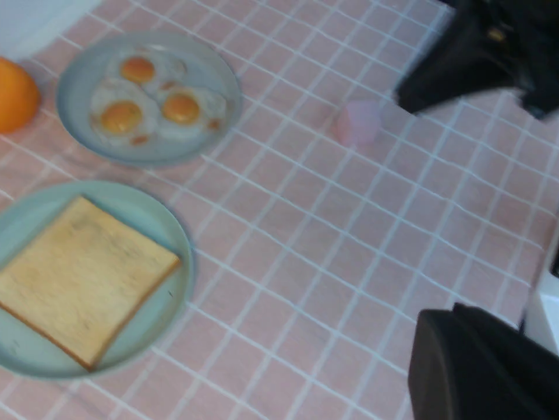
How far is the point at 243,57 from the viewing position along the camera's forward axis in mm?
645

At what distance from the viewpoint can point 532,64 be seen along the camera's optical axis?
0.976ft

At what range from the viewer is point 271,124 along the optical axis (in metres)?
0.596

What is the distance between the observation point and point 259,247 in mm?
507

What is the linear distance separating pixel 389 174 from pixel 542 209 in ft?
0.568

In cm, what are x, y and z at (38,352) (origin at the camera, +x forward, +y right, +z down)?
(41.1, -19.3, 11.4)

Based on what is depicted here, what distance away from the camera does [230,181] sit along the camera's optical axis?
1.779ft

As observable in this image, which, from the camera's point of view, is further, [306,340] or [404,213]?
[404,213]

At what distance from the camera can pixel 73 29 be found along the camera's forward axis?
2.019ft

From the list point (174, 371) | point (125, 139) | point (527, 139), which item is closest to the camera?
point (174, 371)

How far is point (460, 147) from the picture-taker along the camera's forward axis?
628 millimetres

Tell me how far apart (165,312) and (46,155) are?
0.205 m

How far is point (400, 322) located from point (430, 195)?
15.6 centimetres

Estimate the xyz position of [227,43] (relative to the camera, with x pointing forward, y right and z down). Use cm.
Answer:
(65.2, -6.5, -20.6)

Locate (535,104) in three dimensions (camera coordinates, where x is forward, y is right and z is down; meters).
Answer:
(0.301, 0.140, -0.058)

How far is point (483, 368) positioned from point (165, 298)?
1.289 ft

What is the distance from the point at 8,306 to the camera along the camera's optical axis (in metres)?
0.408

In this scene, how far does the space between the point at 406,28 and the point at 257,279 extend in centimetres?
43.9

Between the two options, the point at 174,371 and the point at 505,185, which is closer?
the point at 174,371

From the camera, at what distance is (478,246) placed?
0.558m

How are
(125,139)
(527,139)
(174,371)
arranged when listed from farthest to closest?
(527,139) > (125,139) > (174,371)

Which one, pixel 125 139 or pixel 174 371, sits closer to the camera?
pixel 174 371

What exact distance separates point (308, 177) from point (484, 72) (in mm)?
258
